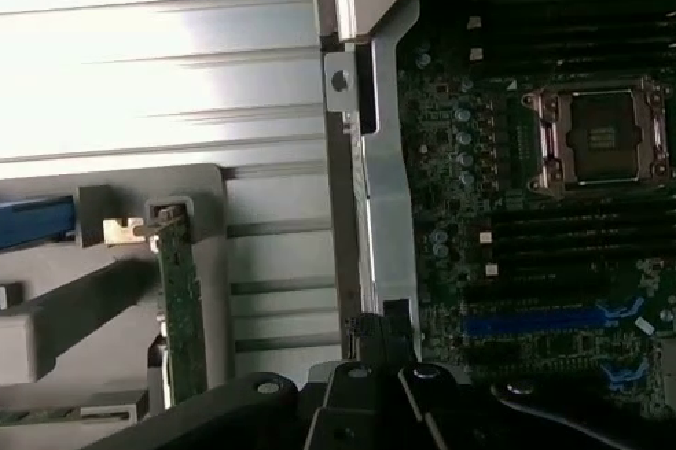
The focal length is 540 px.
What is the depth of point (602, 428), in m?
0.08
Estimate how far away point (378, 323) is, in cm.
13.9
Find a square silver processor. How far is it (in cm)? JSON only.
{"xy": [599, 128], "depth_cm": 35.3}
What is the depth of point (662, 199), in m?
0.35
